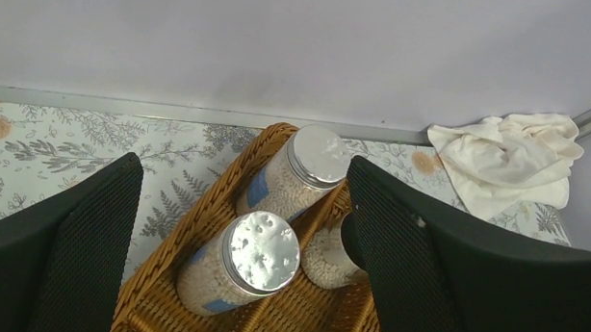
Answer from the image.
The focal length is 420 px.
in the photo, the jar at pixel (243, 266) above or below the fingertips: below
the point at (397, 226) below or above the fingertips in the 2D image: below
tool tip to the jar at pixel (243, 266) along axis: 1.9 cm
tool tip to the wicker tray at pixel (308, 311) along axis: 3.7 cm
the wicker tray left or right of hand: right
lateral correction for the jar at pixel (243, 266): left 0.4 cm
